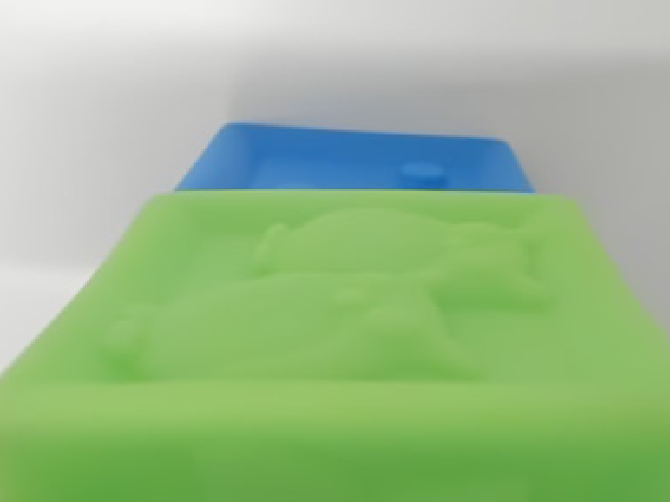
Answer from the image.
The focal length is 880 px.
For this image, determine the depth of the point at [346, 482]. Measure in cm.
The depth is 6.8cm.
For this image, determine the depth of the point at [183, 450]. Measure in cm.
The depth is 6.7cm.
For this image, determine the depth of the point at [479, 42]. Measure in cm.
The depth is 15.6cm.
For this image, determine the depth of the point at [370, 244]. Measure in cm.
The depth is 9.1cm.
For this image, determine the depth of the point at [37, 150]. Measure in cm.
The depth is 16.7cm.
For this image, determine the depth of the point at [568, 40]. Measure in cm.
The depth is 15.5cm.
